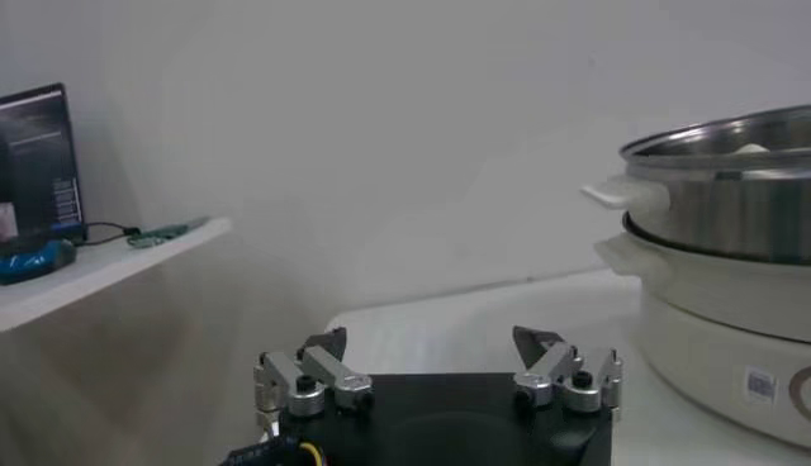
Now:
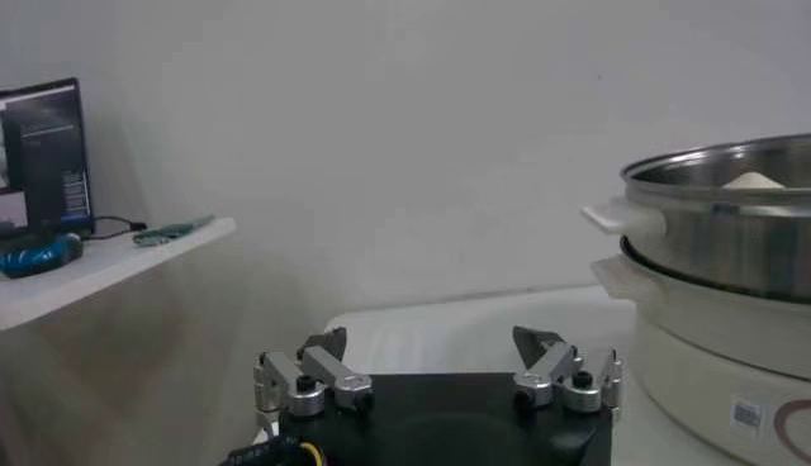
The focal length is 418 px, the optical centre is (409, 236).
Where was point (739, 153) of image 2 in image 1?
[738, 128]
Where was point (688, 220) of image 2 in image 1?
[691, 191]
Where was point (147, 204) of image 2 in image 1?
[140, 209]
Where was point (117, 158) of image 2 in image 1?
[107, 164]
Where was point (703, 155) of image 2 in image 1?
[702, 131]
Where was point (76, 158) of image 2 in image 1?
[66, 165]
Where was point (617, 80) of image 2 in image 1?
[609, 63]
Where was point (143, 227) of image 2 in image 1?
[137, 231]
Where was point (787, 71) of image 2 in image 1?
[778, 47]
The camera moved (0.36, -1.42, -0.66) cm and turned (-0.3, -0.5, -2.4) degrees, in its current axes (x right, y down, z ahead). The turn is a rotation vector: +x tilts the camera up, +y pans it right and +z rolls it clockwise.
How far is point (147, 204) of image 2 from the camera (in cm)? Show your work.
Match in image 1: (140, 209)
Lens distortion: small
Without the rotation = (140, 209) rotated by (0.3, 0.5, 2.4) degrees = (146, 196)
Parallax in y = 196 - 204 = -8 px, too small to triangulate
Depth ~ 76.1 cm
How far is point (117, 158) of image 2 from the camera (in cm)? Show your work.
Match in image 1: (107, 164)
Lens distortion: small
Without the rotation = (107, 164) rotated by (0.3, 0.5, 2.4) degrees = (116, 150)
Parallax in y = 150 - 158 = -8 px, too small to triangulate
Depth ~ 74.8 cm
